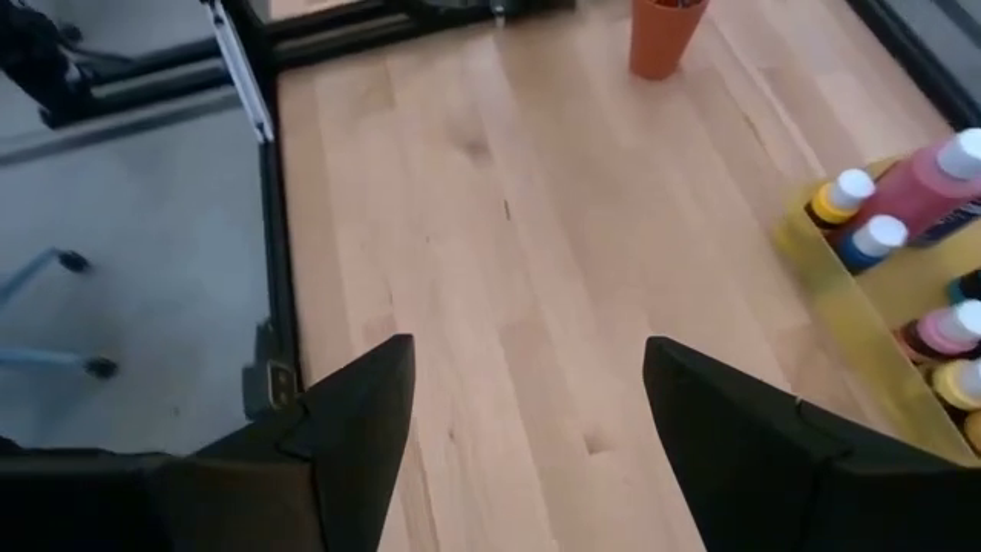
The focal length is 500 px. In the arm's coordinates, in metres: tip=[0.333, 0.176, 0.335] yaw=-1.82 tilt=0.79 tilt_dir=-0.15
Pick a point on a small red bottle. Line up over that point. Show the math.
Small red bottle: at (931, 183)
Spot straight below the gripper: (542, 463)
Gap right in the image ≈ 0.286 m
Gap up in the image ≈ 0.178 m
Image right, in the arm's axes = (cos(yaw), sin(yaw)) = (cos(-1.82), sin(-1.82)) = (-0.247, -0.969)
Image up, in the arm's axes = (-sin(yaw), cos(yaw)) = (0.969, -0.247)
Move = gap right · image right + gap up · image up = 0.286 · (-0.247, -0.969) + 0.178 · (0.969, -0.247) = (0.102, -0.321) m
Target = tip + move = (0.333, 0.176) + (0.102, -0.321) = (0.435, -0.145) m
Length of the move = √(0.102² + (-0.321)²) = 0.337 m
Already lined up (within 0.02 m)? 0.337 ≥ 0.02, so no
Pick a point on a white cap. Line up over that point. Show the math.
White cap: at (958, 155)
Spot straight below the gripper: (542, 463)
Gap right in the image ≈ 0.291 m
Gap up in the image ≈ 0.186 m
Image right, in the arm's axes = (cos(yaw), sin(yaw)) = (cos(-1.82), sin(-1.82)) = (-0.247, -0.969)
Image up, in the arm's axes = (-sin(yaw), cos(yaw)) = (0.969, -0.247)
Move = gap right · image right + gap up · image up = 0.291 · (-0.247, -0.969) + 0.186 · (0.969, -0.247) = (0.108, -0.328) m
Target = tip + move = (0.333, 0.176) + (0.108, -0.328) = (0.441, -0.152) m
Length of the move = √(0.108² + (-0.328)²) = 0.345 m
Already lined up (within 0.02 m)? 0.345 ≥ 0.02, so no
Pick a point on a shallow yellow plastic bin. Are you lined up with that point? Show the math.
Shallow yellow plastic bin: at (866, 304)
Spot straight below the gripper: (542, 463)
Gap right in the image ≈ 0.261 m
Gap up in the image ≈ 0.112 m
Image right, in the arm's axes = (cos(yaw), sin(yaw)) = (cos(-1.82), sin(-1.82)) = (-0.247, -0.969)
Image up, in the arm's axes = (-sin(yaw), cos(yaw)) = (0.969, -0.247)
Move = gap right · image right + gap up · image up = 0.261 · (-0.247, -0.969) + 0.112 · (0.969, -0.247) = (0.044, -0.281) m
Target = tip + move = (0.333, 0.176) + (0.044, -0.281) = (0.377, -0.105) m
Length of the move = √(0.044² + (-0.281)²) = 0.284 m
Lined up (within 0.02 m)? 0.284 ≥ 0.02, so no
